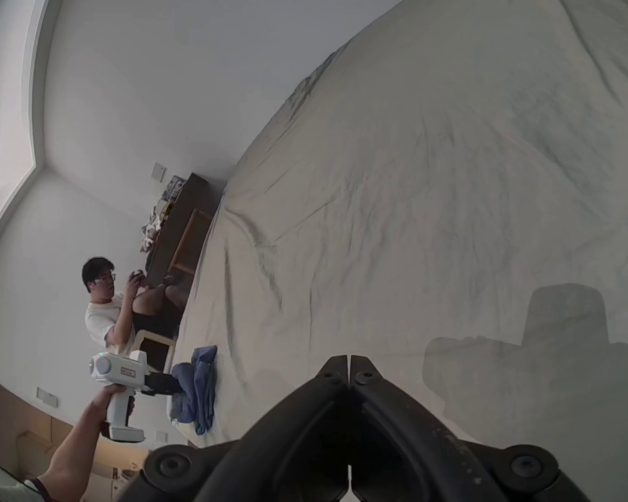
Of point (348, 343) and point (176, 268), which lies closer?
point (348, 343)

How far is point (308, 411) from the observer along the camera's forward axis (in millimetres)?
68

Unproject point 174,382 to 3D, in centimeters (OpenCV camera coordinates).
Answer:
(-33.8, 30.2, 50.1)

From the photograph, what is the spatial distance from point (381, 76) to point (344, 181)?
0.290 m

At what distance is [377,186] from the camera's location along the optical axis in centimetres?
29.3

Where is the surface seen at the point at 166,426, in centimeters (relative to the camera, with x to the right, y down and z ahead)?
(-126.4, 139.9, 156.2)

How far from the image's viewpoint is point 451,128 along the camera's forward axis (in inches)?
9.04

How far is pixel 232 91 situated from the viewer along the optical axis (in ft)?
3.997

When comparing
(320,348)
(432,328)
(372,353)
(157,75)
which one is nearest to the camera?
(432,328)

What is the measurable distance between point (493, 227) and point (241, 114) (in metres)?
1.526

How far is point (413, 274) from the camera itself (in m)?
0.204

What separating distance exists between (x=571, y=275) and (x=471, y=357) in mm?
86

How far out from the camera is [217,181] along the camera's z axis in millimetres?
1782

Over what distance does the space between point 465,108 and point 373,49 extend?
22.29 inches

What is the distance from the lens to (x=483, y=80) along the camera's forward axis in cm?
21.2

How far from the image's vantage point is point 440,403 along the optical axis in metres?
0.139

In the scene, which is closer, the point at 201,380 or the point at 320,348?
the point at 320,348

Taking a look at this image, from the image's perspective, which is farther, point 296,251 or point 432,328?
point 296,251

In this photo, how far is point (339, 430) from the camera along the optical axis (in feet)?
0.253

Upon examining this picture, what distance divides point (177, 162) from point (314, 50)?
1.209 metres

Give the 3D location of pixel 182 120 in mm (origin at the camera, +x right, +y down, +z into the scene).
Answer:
(-859, -805, 1363)

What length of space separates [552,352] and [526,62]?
0.996ft

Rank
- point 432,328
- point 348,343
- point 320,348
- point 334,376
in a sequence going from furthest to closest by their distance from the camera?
point 320,348
point 348,343
point 432,328
point 334,376
